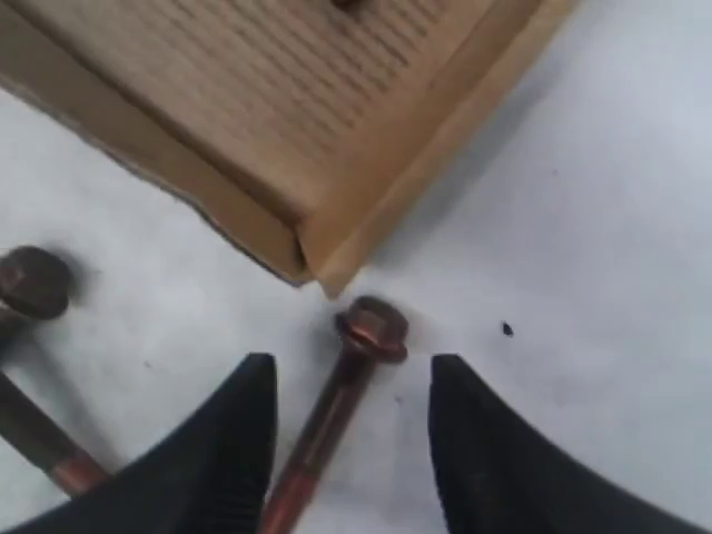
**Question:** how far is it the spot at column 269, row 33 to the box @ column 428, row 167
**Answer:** The distance is about 6.2cm.

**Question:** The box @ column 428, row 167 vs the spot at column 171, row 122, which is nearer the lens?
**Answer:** The box @ column 428, row 167.

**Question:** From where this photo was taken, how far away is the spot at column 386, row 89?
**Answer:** Roughly 14.3cm from the viewpoint.

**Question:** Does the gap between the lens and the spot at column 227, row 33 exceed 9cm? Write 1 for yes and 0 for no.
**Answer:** 1

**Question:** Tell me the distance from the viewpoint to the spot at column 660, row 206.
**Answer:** I'd estimate 15.2cm.

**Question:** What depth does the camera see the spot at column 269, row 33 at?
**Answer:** Around 13.9cm.

